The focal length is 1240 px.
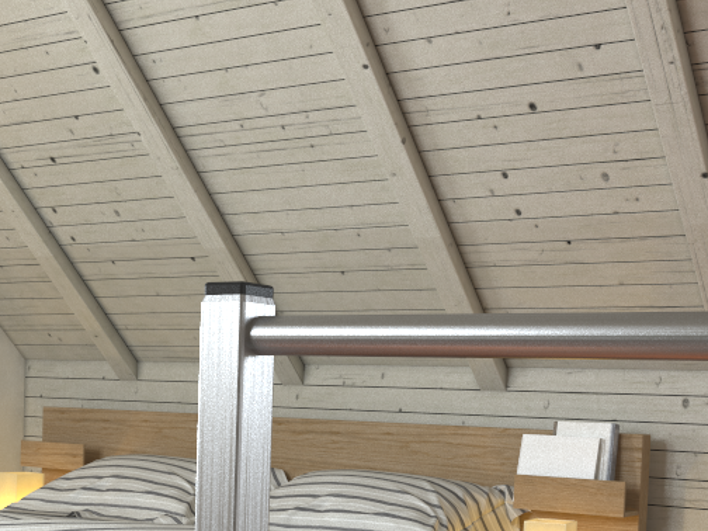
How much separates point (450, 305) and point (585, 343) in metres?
2.22

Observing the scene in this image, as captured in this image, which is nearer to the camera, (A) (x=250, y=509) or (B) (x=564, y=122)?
(A) (x=250, y=509)

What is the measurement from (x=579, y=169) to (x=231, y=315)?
1.83m

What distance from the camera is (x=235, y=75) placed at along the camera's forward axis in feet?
8.89

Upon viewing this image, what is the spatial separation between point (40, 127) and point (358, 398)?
1025 millimetres

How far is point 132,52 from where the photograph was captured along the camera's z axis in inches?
110

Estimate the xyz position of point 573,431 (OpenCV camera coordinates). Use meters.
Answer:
(0.48, 0.36, 2.69)

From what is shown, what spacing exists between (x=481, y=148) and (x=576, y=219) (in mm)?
243

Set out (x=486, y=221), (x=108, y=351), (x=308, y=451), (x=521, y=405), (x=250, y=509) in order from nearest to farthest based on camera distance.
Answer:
(x=250, y=509) → (x=486, y=221) → (x=521, y=405) → (x=308, y=451) → (x=108, y=351)

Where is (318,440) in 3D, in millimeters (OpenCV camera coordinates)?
(-91, 440, 3103)

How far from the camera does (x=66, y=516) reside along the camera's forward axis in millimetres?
3035

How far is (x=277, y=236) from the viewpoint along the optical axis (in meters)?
2.99

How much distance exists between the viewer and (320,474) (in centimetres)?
285

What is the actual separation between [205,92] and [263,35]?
238 millimetres

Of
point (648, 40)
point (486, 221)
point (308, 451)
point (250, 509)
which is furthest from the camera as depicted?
point (308, 451)

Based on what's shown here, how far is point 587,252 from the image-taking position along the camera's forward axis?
2.60 m

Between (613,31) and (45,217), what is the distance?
1690mm

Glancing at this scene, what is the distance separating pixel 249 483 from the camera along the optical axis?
72cm

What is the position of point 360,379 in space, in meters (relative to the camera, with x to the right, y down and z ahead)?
(0.02, 0.29, 3.18)

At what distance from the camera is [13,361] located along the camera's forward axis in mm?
3850

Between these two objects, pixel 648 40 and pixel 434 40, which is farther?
pixel 434 40

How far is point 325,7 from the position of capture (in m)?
2.44

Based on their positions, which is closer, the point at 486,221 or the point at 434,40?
the point at 434,40
